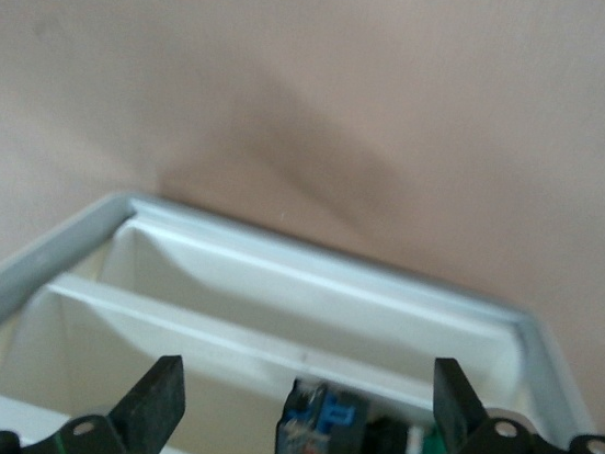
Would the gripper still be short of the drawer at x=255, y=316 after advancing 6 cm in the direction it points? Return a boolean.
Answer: true
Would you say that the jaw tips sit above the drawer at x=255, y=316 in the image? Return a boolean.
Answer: false
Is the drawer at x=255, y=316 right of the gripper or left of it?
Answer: left
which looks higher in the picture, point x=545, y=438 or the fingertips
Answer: the fingertips
